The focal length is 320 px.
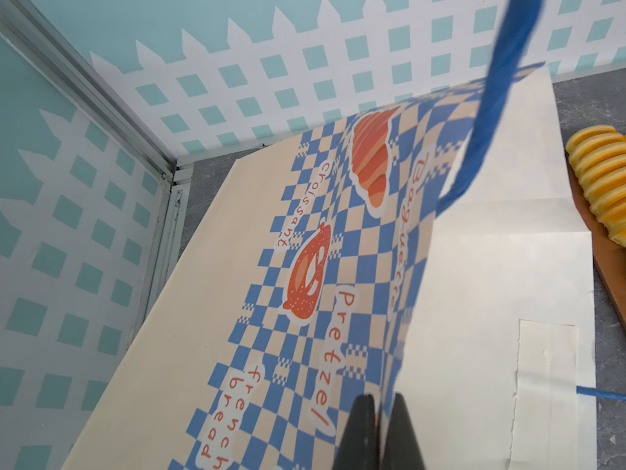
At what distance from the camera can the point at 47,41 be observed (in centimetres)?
43.4

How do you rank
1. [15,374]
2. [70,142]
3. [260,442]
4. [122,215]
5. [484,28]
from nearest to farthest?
[260,442] < [15,374] < [484,28] < [70,142] < [122,215]

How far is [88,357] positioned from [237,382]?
32.3cm

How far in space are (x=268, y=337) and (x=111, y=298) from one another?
1.215 feet

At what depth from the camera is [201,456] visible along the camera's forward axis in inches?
7.80

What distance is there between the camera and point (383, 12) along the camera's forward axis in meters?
0.403

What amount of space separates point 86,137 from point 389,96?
0.424 metres

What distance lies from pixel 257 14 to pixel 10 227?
1.113ft

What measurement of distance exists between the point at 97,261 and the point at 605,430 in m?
0.591

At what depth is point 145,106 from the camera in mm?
531

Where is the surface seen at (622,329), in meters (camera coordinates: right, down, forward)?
(0.312, 0.090, 0.270)

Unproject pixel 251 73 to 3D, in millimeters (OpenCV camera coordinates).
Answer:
(-80, -215, 480)

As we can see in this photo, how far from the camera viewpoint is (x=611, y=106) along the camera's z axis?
14.89 inches

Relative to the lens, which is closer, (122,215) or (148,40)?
(148,40)

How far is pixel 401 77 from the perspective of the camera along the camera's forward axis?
47.4 centimetres

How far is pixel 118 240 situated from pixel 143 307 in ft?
0.306

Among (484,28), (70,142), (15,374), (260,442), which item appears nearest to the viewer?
(260,442)

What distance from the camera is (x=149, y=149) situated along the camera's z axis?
568 millimetres

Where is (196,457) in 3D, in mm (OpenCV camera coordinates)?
(-63, 117, 201)

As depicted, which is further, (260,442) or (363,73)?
(363,73)

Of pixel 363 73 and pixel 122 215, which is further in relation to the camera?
pixel 122 215

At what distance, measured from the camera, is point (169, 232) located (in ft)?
1.718

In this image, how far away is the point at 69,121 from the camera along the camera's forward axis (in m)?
0.476
